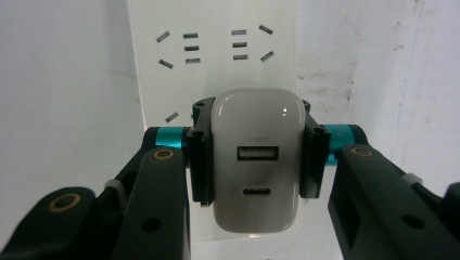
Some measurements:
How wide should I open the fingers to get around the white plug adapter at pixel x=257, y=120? Looks like 3.3 cm.
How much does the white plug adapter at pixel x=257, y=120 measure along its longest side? It's about 5.9 cm long.
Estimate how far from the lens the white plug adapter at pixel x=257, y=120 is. 8.8 cm or so.
